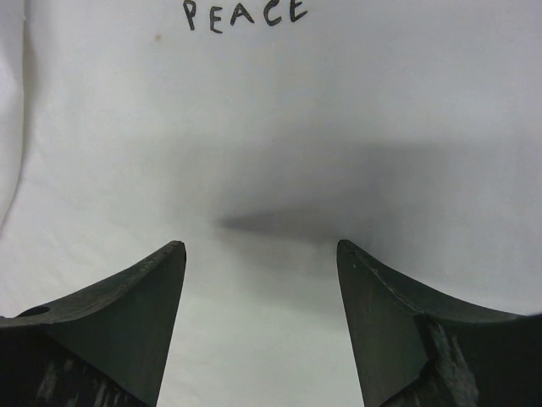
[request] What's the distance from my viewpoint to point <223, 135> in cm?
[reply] 14.5 centimeters
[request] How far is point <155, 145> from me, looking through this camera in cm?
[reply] 15.8 centimeters
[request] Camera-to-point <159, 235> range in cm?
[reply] 18.3 centimeters
